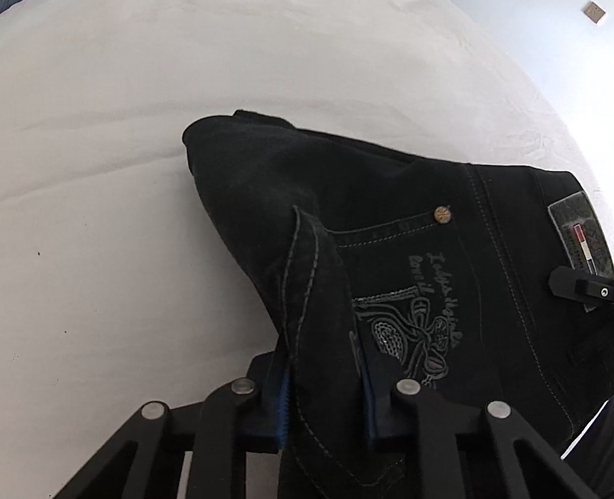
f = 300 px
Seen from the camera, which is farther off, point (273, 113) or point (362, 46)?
Between point (273, 113) and point (362, 46), the one lying at greater depth is point (362, 46).

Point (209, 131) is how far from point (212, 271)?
In the real scene, point (212, 271) and point (209, 131) are separated by 72 mm, point to point.

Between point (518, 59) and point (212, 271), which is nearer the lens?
Of point (212, 271) and point (518, 59), the camera is closer to point (212, 271).

